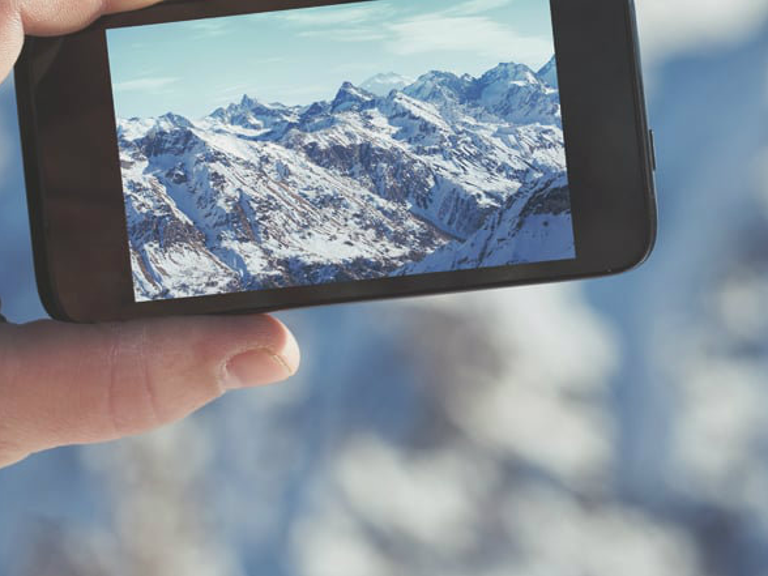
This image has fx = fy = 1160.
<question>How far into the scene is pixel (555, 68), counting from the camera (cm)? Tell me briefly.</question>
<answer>In this image, the depth of pixel (555, 68) is roughly 22 cm.</answer>
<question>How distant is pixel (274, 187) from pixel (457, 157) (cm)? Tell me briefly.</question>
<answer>The real-world distance between pixel (457, 157) and pixel (274, 187) is approximately 4 cm.</answer>
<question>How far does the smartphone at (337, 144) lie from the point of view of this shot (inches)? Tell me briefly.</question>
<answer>The smartphone at (337, 144) sits 9 in from the camera.</answer>
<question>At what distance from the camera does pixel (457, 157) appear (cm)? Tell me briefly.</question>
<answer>In camera coordinates, pixel (457, 157) has a depth of 23 cm.</answer>
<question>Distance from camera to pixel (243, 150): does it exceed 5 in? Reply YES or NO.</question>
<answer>YES</answer>
